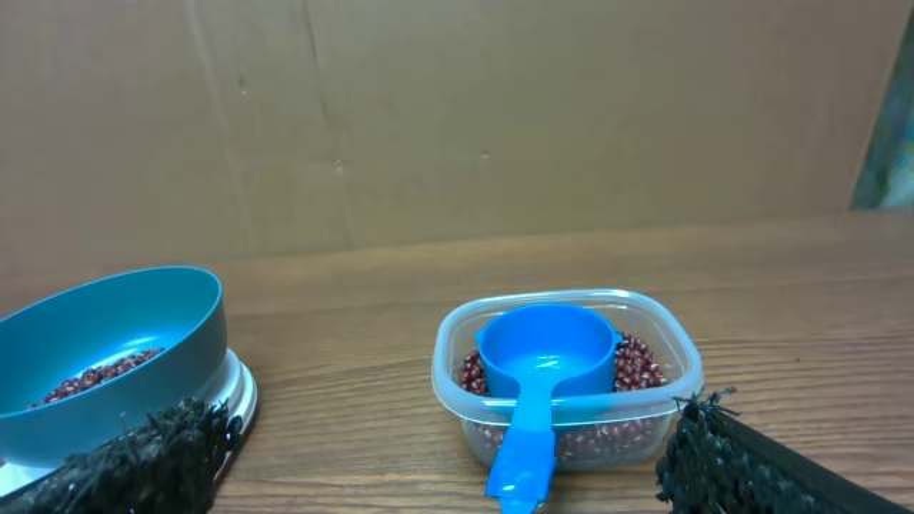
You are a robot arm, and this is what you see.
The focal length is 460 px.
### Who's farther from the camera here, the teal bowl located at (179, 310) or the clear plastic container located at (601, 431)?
The teal bowl.

